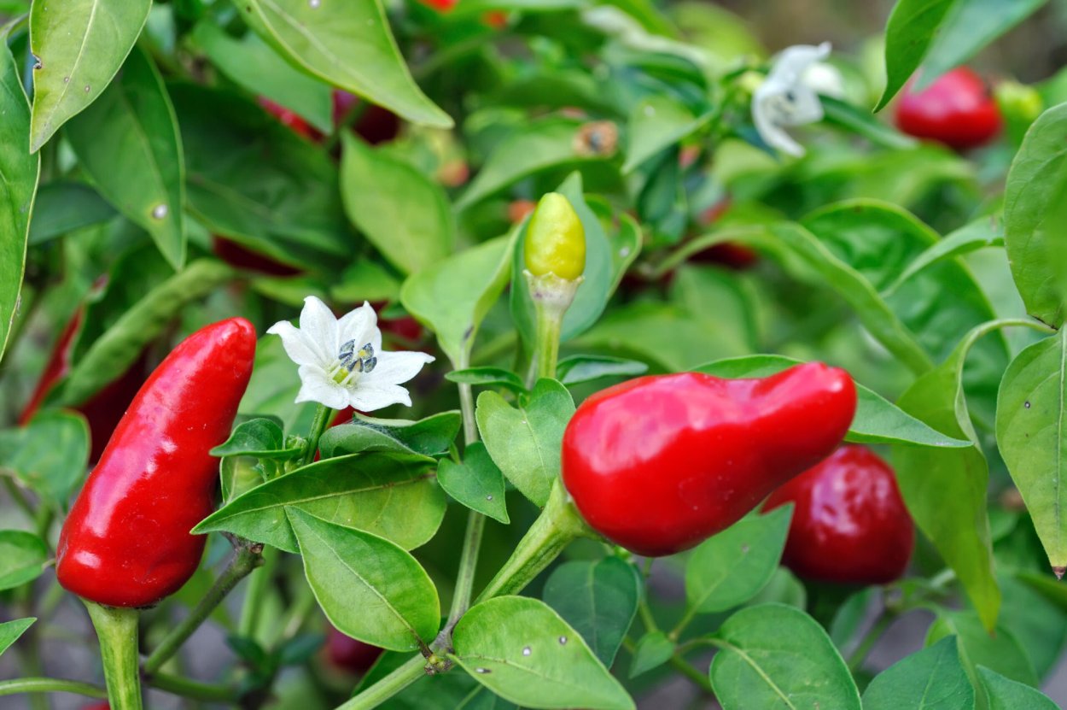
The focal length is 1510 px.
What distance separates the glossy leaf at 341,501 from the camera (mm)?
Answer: 205 mm from the camera.
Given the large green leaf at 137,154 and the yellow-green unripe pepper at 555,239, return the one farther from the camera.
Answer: The large green leaf, I'd say.
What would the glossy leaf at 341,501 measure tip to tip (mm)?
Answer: Roughly 34 mm.
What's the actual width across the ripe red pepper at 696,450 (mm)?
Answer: roughly 20 mm
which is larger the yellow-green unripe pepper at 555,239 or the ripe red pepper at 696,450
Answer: I'd go with the ripe red pepper.
